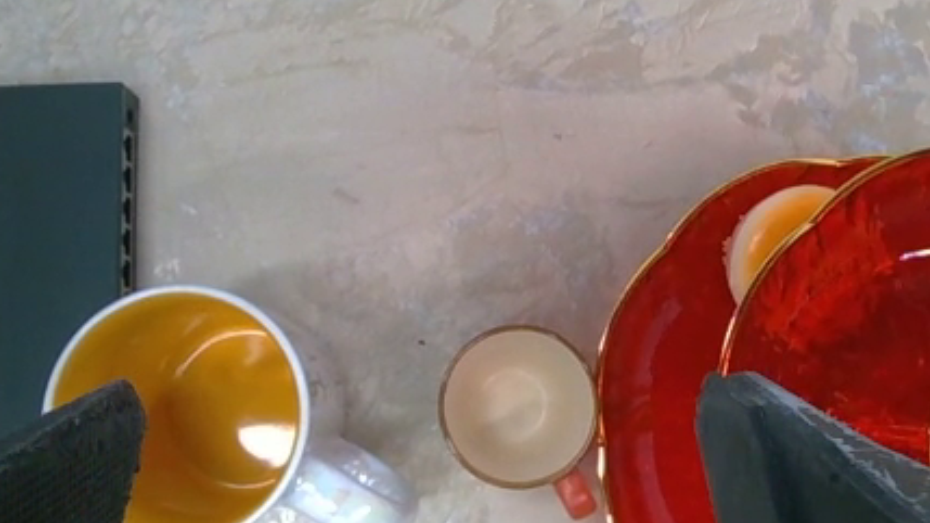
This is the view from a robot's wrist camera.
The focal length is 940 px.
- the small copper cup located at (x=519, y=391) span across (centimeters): 6.3
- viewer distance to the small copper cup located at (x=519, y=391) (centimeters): 37.7
